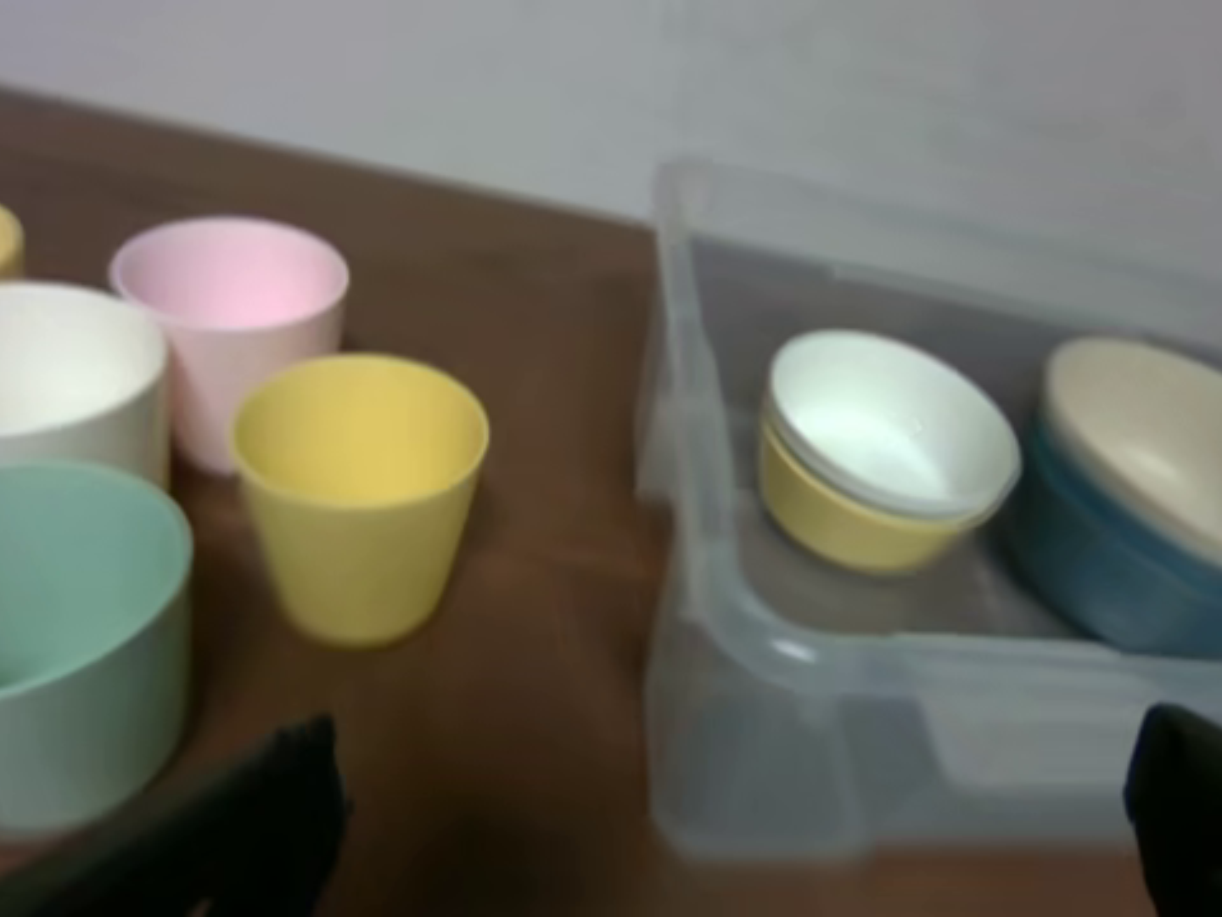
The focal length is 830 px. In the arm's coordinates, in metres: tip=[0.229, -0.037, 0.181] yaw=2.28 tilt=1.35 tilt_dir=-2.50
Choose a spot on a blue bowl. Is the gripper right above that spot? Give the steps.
Blue bowl: at (1134, 589)
Going straight down, the gripper lands: below the image
Gap right in the image ≈ 0.222 m
Gap up in the image ≈ 0.185 m
Image right, in the arm's axes = (cos(yaw), sin(yaw)) = (cos(2.28), sin(2.28)) = (-0.651, 0.759)
Image up, in the arm's axes = (-sin(yaw), cos(yaw)) = (-0.759, -0.651)
Move = gap right · image right + gap up · image up = 0.222 · (-0.651, 0.759) + 0.185 · (-0.759, -0.651) = (-0.285, 0.048) m
Goal = tip + move = (0.229, -0.037) + (-0.285, 0.048) = (-0.056, 0.011) m
Distance to move = √((-0.285)² + 0.048²) = 0.289 m
Lined up (within 0.02 m)? 0.289 ≥ 0.02, so no
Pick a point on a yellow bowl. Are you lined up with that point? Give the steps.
Yellow bowl: at (874, 543)
Going straight down, the gripper lands: below the image
Gap right in the image ≈ 0.115 m
Gap up in the image ≈ 0.207 m
Image right, in the arm's axes = (cos(yaw), sin(yaw)) = (cos(2.28), sin(2.28)) = (-0.651, 0.759)
Image up, in the arm's axes = (-sin(yaw), cos(yaw)) = (-0.759, -0.651)
Move = gap right · image right + gap up · image up = 0.115 · (-0.651, 0.759) + 0.207 · (-0.759, -0.651) = (-0.232, -0.047) m
Goal = tip + move = (0.229, -0.037) + (-0.232, -0.047) = (-0.003, -0.084) m
Distance to move = √((-0.232)² + (-0.047)²) = 0.237 m
Lined up (within 0.02 m)? 0.237 ≥ 0.02, so no
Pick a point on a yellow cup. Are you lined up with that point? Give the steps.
Yellow cup: at (360, 431)
Going straight down, the gripper lands: below the image
Gap right in the image ≈ -0.098 m
Gap up in the image ≈ 0.187 m
Image right, in the arm's axes = (cos(yaw), sin(yaw)) = (cos(2.28), sin(2.28)) = (-0.651, 0.759)
Image up, in the arm's axes = (-sin(yaw), cos(yaw)) = (-0.759, -0.651)
Move = gap right · image right + gap up · image up = -0.098 · (-0.651, 0.759) + 0.187 · (-0.759, -0.651) = (-0.078, -0.196) m
Goal = tip + move = (0.229, -0.037) + (-0.078, -0.196) = (0.151, -0.233) m
Distance to move = √((-0.078)² + (-0.196)²) = 0.211 m
Lined up (within 0.02 m)? 0.211 ≥ 0.02, so no
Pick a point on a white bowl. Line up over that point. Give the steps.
White bowl: at (884, 421)
Going straight down, the gripper lands: below the image
Gap right in the image ≈ 0.131 m
Gap up in the image ≈ 0.294 m
Image right, in the arm's axes = (cos(yaw), sin(yaw)) = (cos(2.28), sin(2.28)) = (-0.651, 0.759)
Image up, in the arm's axes = (-sin(yaw), cos(yaw)) = (-0.759, -0.651)
Move = gap right · image right + gap up · image up = 0.131 · (-0.651, 0.759) + 0.294 · (-0.759, -0.651) = (-0.308, -0.092) m
Goal = tip + move = (0.229, -0.037) + (-0.308, -0.092) = (-0.079, -0.129) m
Distance to move = √((-0.308)² + (-0.092)²) = 0.321 m
Lined up to begin with (within 0.02 m)? 0.321 ≥ 0.02, so no
